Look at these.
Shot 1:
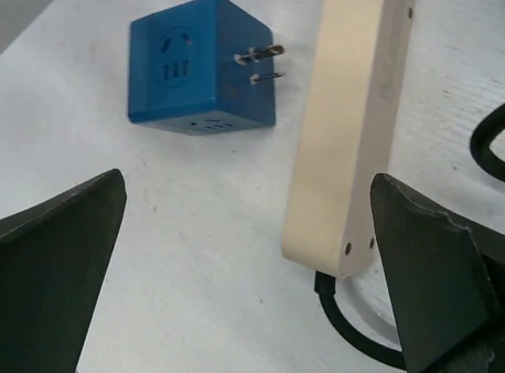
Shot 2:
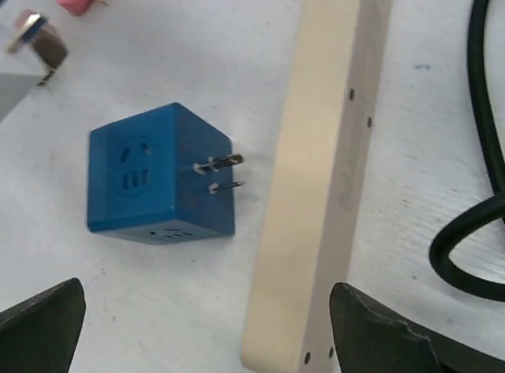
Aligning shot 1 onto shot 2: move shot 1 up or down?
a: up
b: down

b

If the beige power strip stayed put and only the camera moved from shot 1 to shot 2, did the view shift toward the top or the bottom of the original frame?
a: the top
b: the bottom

a

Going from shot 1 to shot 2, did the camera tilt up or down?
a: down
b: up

b

